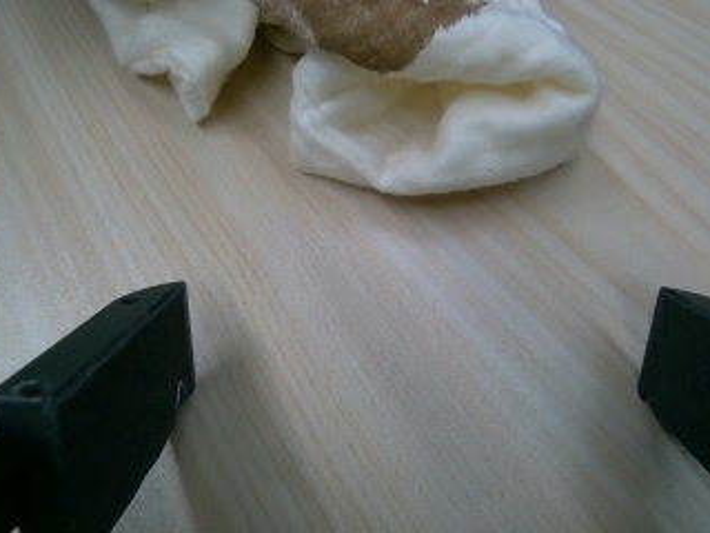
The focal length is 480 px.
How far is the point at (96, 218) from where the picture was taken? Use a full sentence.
The distance between the lens and the point at (96, 218) is 11.9 cm.

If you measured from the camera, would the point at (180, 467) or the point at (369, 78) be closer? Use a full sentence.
Between the point at (180, 467) and the point at (369, 78), the one closer to the camera is the point at (180, 467).

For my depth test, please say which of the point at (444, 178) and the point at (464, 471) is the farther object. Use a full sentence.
Ranking the point at (444, 178) and the point at (464, 471) by depth, the farther comes out as the point at (444, 178).

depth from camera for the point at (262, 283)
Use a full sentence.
The distance from the camera to the point at (262, 283) is 10.9 cm.

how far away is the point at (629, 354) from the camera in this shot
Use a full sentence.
The point at (629, 354) lies at roughly 10.0 cm from the camera.

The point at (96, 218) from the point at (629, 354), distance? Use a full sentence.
The estimated distance from the point at (629, 354) to the point at (96, 218) is 12.6 cm.

